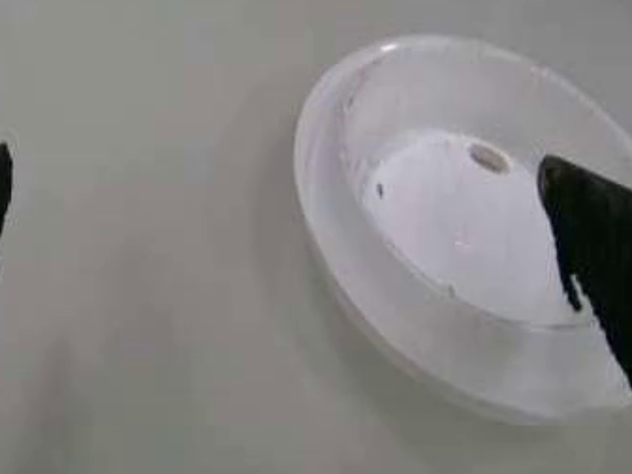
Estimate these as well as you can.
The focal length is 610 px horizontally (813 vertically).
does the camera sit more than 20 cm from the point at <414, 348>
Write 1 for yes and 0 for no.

0

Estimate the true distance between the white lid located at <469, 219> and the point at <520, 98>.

around 4.3 cm

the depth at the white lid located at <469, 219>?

around 15.9 cm

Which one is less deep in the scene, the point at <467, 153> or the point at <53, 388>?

the point at <53, 388>

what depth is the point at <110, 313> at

around 13.5 cm

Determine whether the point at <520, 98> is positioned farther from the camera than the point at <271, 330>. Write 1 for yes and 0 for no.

1

